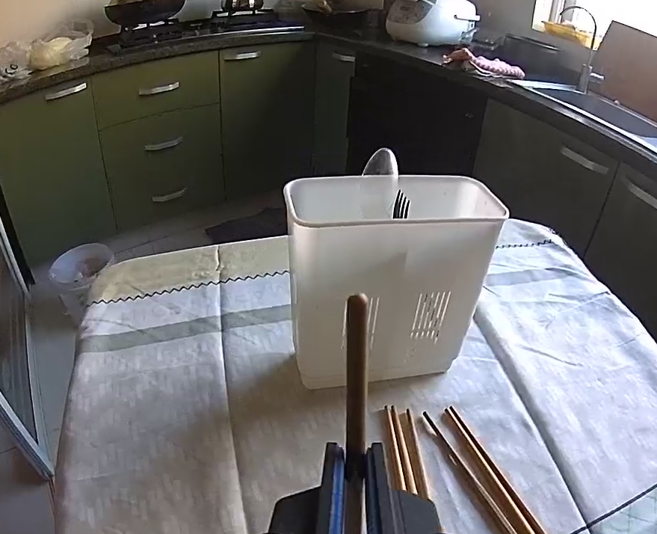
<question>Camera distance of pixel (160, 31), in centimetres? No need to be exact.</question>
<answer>about 160 centimetres</answer>
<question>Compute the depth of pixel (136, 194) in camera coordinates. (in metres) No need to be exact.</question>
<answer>about 1.69 metres</answer>
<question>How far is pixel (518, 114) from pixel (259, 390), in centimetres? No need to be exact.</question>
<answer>about 98 centimetres</answer>
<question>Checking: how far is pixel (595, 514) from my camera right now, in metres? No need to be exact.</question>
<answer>about 0.27 metres</answer>
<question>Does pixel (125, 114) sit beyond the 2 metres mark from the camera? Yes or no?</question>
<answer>no</answer>
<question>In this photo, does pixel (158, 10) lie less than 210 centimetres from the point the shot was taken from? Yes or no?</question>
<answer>yes</answer>
